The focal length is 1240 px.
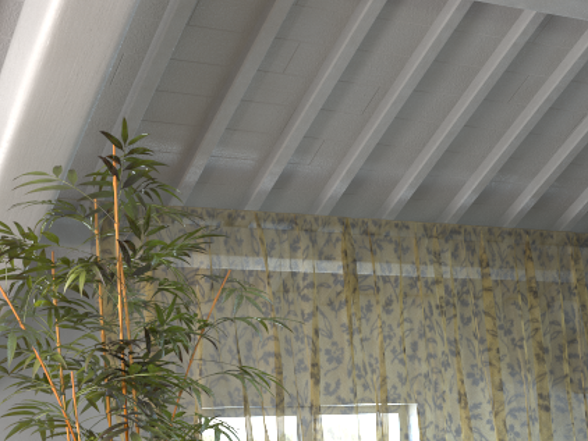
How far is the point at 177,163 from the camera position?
619cm

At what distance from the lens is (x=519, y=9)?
19.4ft

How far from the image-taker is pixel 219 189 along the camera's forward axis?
6452 millimetres

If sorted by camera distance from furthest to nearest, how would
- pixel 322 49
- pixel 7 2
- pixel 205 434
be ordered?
pixel 205 434
pixel 322 49
pixel 7 2

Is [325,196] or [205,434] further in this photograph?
[205,434]

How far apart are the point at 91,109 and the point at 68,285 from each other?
2.29 ft

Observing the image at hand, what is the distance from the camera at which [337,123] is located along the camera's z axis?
6258 mm

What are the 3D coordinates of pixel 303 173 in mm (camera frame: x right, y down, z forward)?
(49, -245, 6518)

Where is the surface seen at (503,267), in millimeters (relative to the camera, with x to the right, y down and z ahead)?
(2052, 464, 12045)

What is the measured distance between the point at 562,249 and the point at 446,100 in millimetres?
6259

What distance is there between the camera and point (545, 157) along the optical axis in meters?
6.99

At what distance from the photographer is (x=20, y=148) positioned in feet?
16.2

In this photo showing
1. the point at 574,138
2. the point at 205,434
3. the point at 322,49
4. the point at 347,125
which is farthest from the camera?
the point at 205,434

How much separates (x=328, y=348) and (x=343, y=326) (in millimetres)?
258

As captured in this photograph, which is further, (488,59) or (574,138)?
(574,138)

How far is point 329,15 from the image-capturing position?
5635 mm

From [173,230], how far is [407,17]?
590cm

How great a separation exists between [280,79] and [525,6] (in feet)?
3.88

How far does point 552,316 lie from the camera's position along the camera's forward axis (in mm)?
12515

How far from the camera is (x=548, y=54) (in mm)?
6256

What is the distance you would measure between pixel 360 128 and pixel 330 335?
5.61 metres

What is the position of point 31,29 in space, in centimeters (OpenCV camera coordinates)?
(-96, -70, 462)

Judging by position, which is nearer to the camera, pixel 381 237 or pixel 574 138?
pixel 574 138
